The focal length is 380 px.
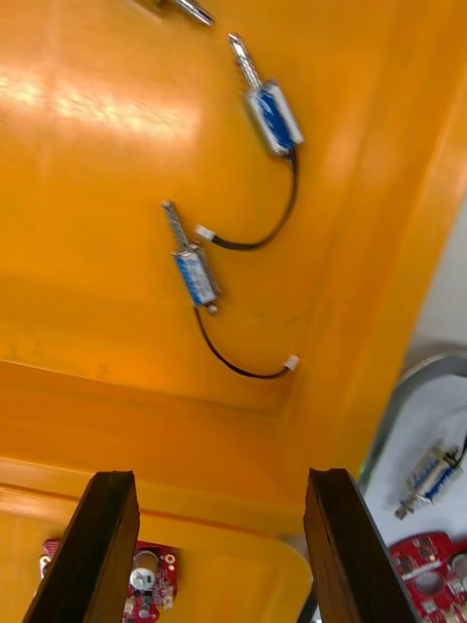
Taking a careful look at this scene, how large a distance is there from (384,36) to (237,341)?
16.3 centimetres

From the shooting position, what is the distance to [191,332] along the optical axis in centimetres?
21.6

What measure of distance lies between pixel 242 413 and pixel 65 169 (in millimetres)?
165

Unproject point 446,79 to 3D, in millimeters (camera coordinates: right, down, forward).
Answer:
(75, -75, 127)

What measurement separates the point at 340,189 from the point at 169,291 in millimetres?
103

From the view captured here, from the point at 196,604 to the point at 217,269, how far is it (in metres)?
0.252

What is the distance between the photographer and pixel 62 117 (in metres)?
0.182

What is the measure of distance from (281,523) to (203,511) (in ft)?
0.117

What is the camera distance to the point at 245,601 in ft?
0.741

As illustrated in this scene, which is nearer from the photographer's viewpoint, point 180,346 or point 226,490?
point 226,490

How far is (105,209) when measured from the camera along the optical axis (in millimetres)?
195

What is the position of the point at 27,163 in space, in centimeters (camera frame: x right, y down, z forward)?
(-9.8, -6.9, 18.9)

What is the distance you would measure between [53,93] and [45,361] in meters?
0.142

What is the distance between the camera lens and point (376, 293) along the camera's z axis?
0.480ft

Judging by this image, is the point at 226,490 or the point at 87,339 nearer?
the point at 226,490

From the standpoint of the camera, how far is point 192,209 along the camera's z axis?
0.195m

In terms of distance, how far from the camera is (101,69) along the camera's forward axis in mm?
177

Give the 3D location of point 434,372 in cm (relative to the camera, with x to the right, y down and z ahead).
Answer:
(10.6, 3.5, 19.1)

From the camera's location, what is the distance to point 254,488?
0.176 meters

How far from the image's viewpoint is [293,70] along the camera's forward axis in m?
0.176

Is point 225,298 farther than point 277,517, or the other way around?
point 225,298
